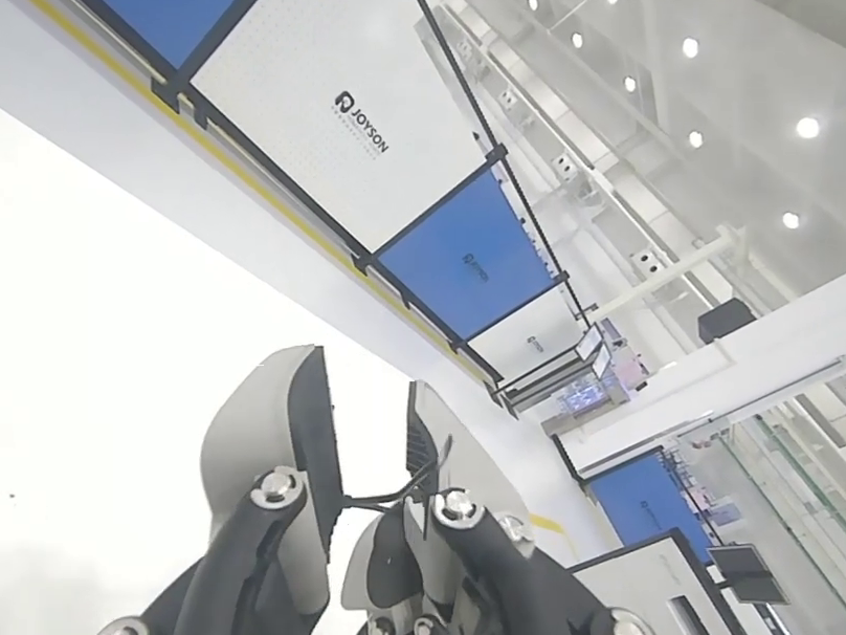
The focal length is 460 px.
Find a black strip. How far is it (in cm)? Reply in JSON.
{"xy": [499, 150], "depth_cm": 239.7}
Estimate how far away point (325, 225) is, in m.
2.67
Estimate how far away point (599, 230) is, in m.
5.88
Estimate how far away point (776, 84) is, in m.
3.96
